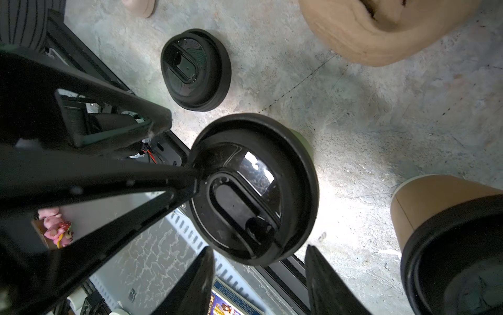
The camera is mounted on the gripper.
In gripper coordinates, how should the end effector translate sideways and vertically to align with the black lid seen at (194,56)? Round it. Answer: 7 centimeters left, 9 centimeters up
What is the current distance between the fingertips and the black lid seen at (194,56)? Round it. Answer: 20 centimeters
